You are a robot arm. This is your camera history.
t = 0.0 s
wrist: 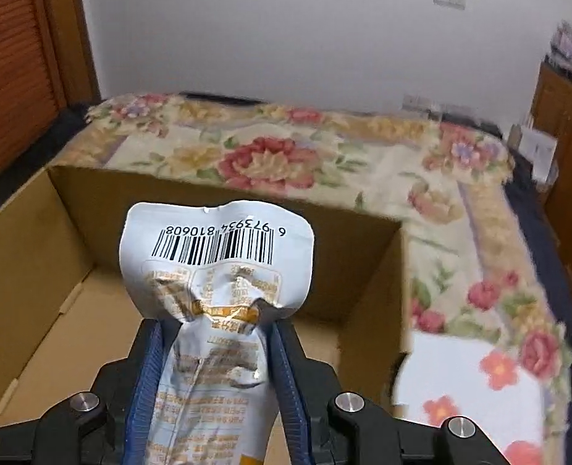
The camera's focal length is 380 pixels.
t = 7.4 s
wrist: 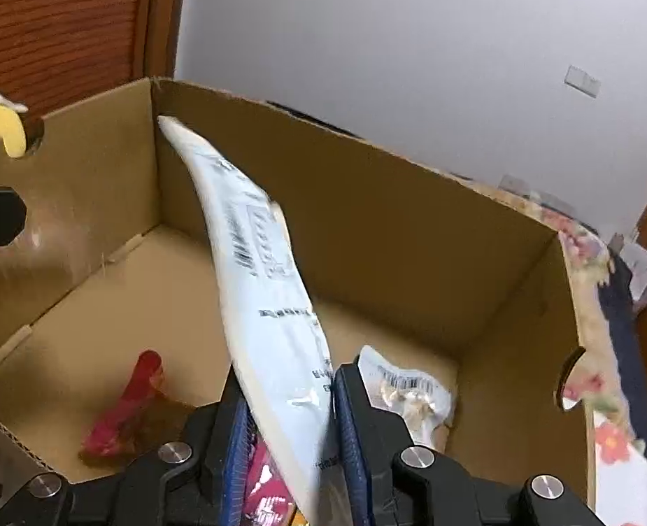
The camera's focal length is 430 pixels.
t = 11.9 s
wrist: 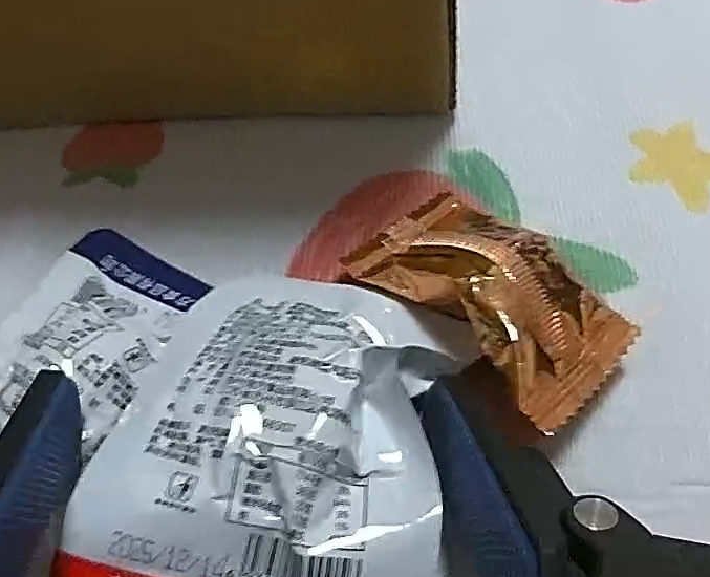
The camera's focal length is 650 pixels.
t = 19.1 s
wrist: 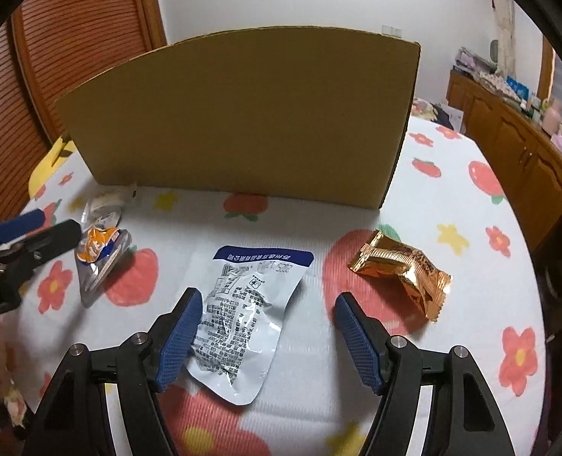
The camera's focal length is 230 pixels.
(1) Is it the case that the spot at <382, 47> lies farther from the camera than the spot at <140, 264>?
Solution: nope
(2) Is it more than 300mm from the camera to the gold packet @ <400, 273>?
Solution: nope
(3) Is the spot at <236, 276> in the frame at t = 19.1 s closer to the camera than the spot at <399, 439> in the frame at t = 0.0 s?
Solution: nope
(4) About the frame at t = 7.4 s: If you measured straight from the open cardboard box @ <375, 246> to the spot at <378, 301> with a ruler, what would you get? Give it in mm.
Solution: 45mm
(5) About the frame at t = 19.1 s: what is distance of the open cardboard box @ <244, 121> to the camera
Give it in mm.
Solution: 131mm
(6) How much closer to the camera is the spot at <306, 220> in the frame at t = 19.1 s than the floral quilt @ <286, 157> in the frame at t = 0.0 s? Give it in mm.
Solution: 886mm
